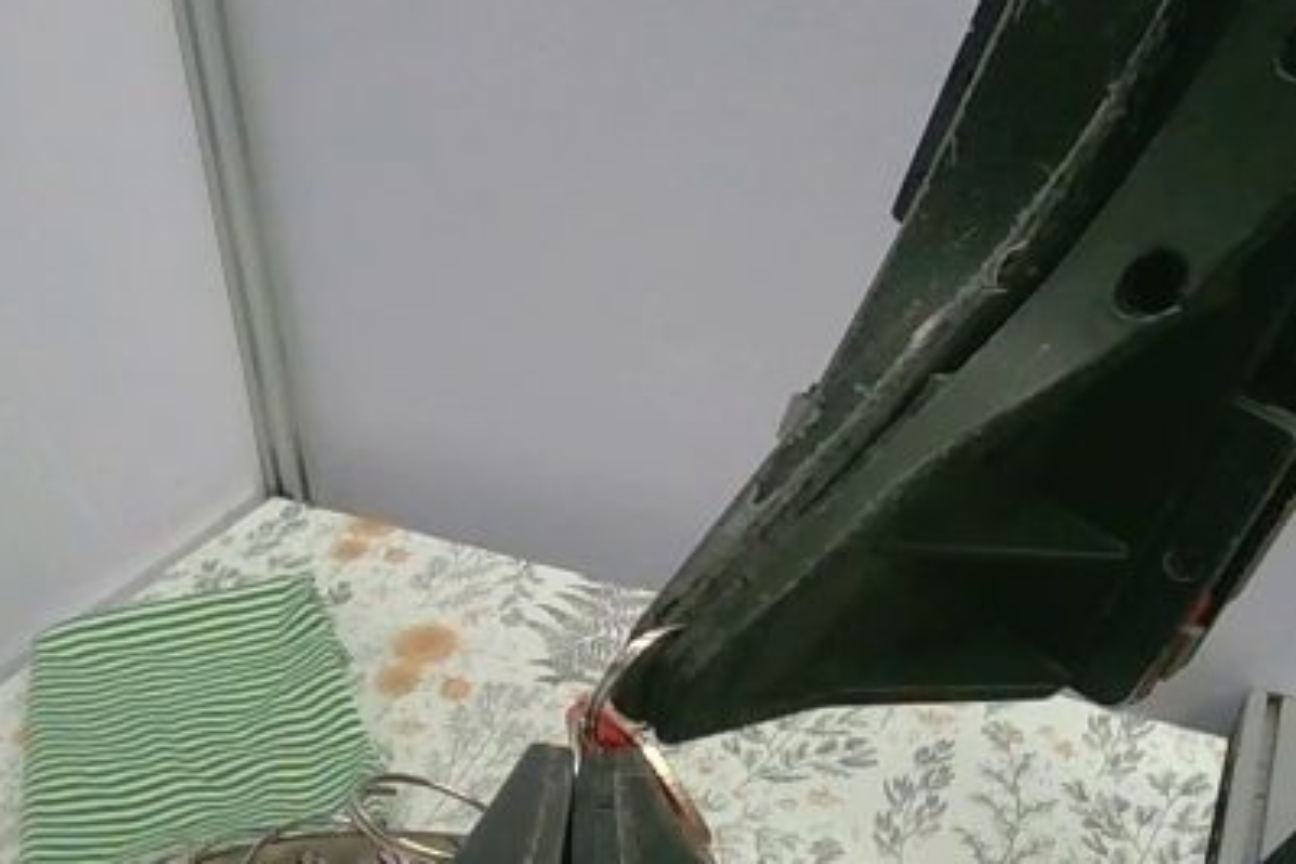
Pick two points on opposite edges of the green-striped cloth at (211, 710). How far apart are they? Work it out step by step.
Physical size ≈ 20.2 cm
Edges: (25, 800), (341, 649)
Size in the image = sqrt((341 - 25)^2 + (800 - 649)^2) = 350 px
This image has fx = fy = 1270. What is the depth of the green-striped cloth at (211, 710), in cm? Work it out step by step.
Distance = focal length * physical size / size in the image = 1270 * 20.2 / 350 = 73.3 cm
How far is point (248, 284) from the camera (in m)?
0.944
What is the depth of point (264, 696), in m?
0.767
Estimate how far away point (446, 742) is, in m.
0.742
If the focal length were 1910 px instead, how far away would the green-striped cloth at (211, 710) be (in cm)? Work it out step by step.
Distance = focal length * physical size / size in the image = 1910 * 20.2 / 350 = 110.2 cm
